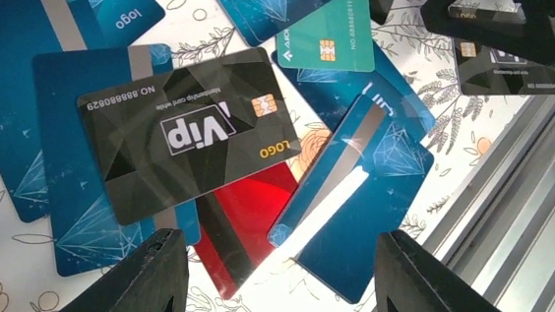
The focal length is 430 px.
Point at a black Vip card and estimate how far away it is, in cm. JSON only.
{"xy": [191, 125], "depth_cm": 18.3}
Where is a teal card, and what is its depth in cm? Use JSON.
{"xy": [327, 41], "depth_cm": 21.6}
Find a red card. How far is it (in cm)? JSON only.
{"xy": [240, 209], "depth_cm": 18.5}
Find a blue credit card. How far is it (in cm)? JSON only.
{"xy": [94, 242], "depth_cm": 16.2}
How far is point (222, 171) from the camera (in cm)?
18.5
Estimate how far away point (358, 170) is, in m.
0.208
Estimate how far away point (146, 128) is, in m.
0.176
